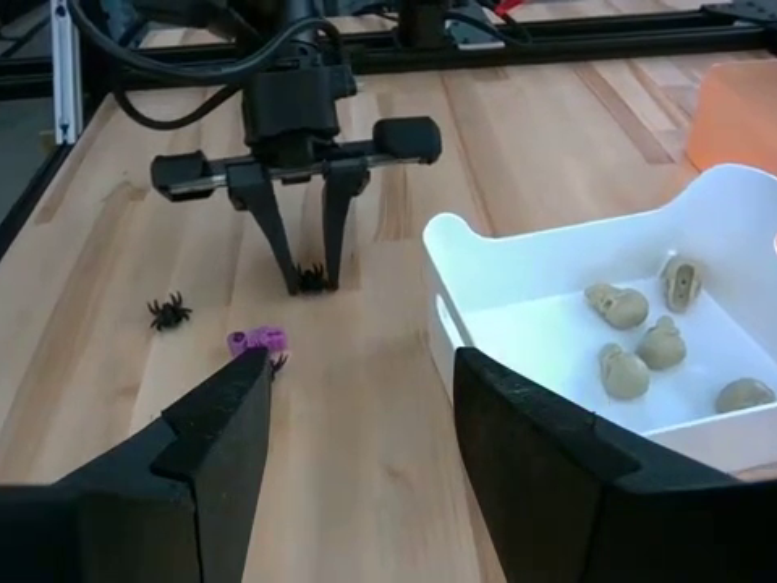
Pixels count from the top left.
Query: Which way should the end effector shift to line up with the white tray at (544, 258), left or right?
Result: Hmm, right.
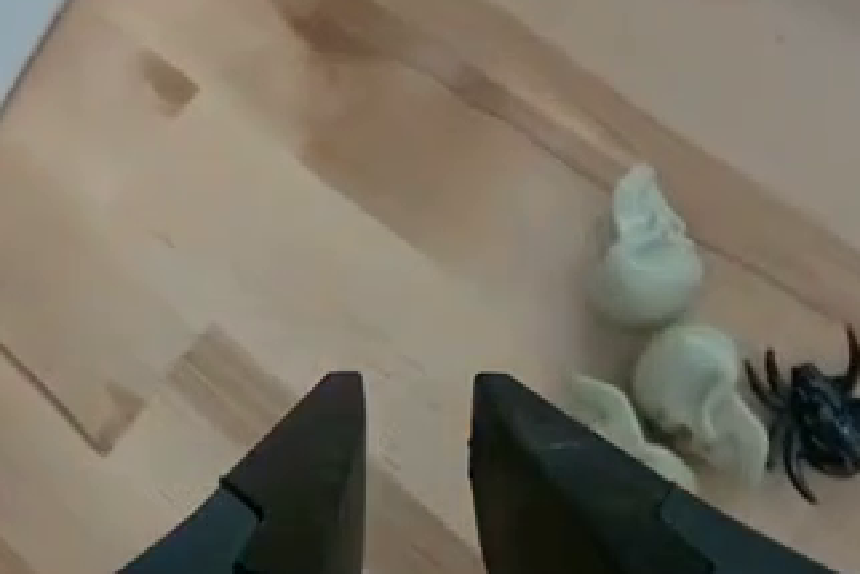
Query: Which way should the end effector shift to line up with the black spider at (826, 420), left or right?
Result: Hmm, right.
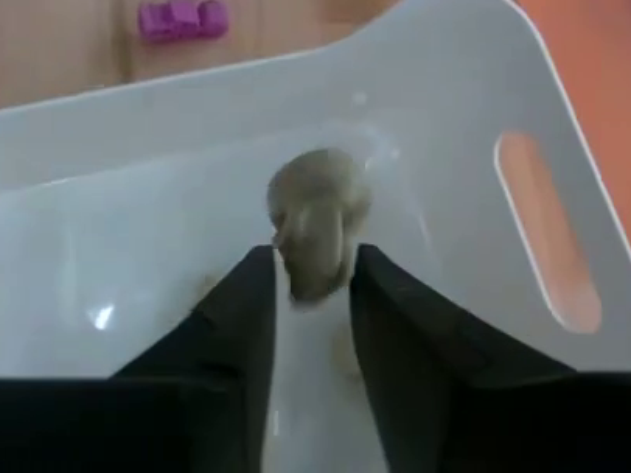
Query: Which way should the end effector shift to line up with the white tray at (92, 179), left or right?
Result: Hmm, left.
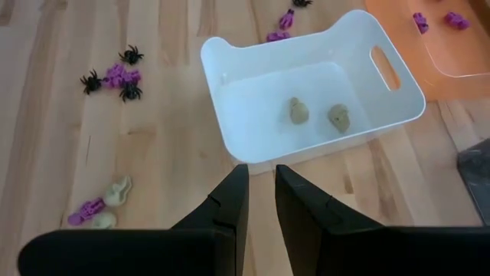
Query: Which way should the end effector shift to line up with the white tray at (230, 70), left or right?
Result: Hmm, left.
